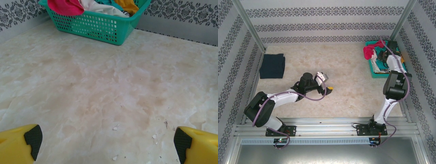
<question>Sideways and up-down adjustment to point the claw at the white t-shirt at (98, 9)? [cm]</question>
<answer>2.7 to the left, then 9.4 up</answer>
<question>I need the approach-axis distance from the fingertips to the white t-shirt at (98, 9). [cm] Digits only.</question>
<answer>38.3</answer>
